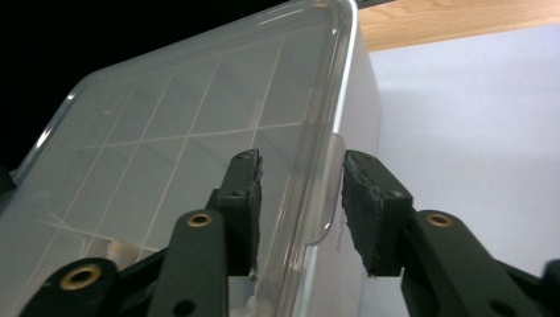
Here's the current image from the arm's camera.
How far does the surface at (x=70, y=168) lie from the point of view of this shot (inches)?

11.0 in

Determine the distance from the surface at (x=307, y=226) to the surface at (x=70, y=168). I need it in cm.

28.1 cm

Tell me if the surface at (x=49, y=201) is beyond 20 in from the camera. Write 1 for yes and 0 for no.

0

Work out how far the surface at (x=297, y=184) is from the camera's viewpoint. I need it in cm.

11.0 cm

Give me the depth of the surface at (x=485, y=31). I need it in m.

0.211 m

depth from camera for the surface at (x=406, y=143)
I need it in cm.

18.1 cm

